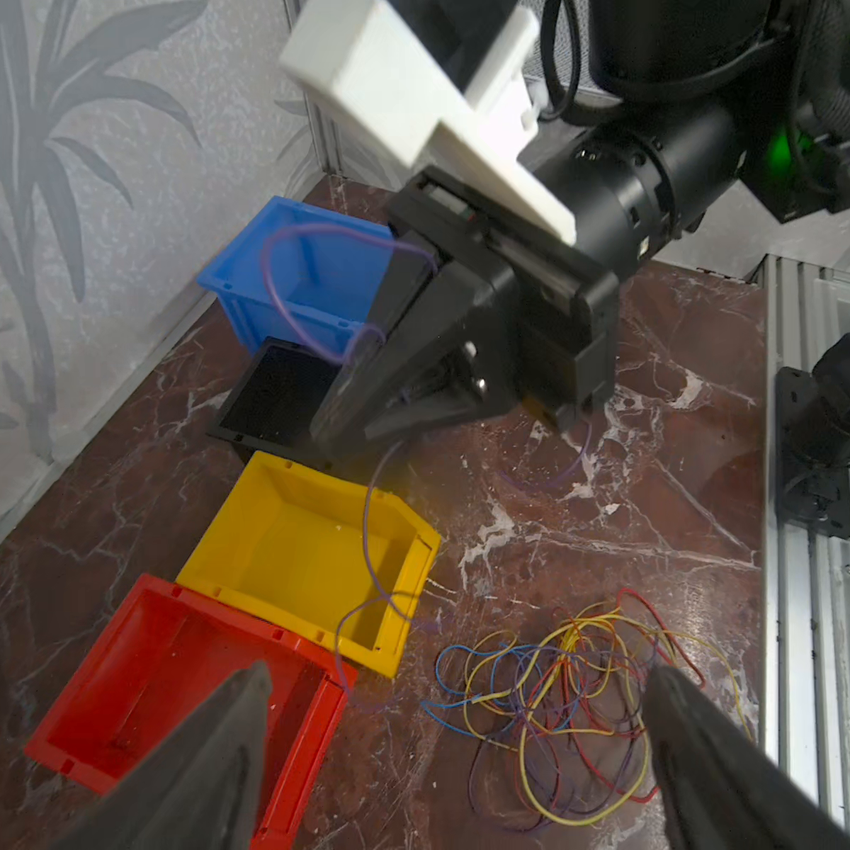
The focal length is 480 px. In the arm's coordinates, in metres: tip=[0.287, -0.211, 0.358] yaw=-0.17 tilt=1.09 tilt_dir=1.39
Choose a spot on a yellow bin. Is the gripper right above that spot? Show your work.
Yellow bin: pixel (278, 562)
Spot straight below the gripper: (453, 760)
Offset right in the picture ≈ -0.167 m
Offset up in the picture ≈ 0.150 m
Picture right, in the arm's axes = (cos(yaw), sin(yaw)) = (cos(-0.17), sin(-0.17)) = (0.986, -0.169)
Picture up, in the arm's axes = (-sin(yaw), cos(yaw)) = (0.169, 0.986)
Move = offset right · picture right + offset up · picture up = -0.167 · (0.986, -0.169) + 0.150 · (0.169, 0.986) = (-0.139, 0.176) m
Goal = tip + move = (0.287, -0.211) + (-0.139, 0.176) = (0.148, -0.035) m
Distance to move = √((-0.139)² + 0.176²) = 0.224 m
Lined up (within 0.02 m)? 0.224 ≥ 0.02, so no
